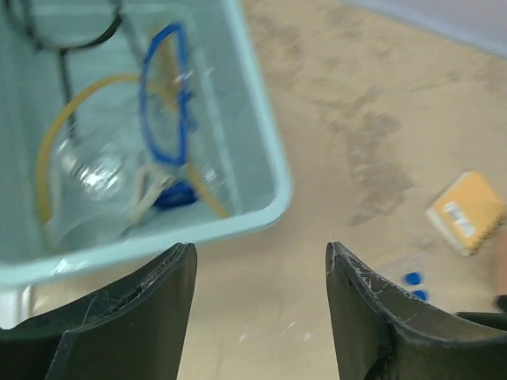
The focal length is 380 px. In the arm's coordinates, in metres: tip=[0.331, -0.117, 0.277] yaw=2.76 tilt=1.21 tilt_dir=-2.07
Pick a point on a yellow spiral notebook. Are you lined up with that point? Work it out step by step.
Yellow spiral notebook: pixel (468, 212)
Going straight down, the gripper lands at: (189, 296)
Error right in the picture: about 0.357 m
Error up in the picture: about 0.120 m
Picture right, in the arm's axes = (cos(yaw), sin(yaw)) = (cos(2.76), sin(2.76)) = (-0.928, 0.372)
Picture up, in the arm's axes = (-sin(yaw), cos(yaw)) = (-0.372, -0.928)
Move = error right * picture right + error up * picture up = 0.357 * (-0.928, 0.372) + 0.120 * (-0.372, -0.928) = (-0.376, 0.021) m
Target = tip + move = (0.331, -0.117) + (-0.376, 0.021) = (-0.045, -0.096) m
Distance to move = sqrt((-0.376)^2 + 0.021^2) = 0.377 m
Lined up (within 0.02 m)? 0.377 >= 0.02, so no
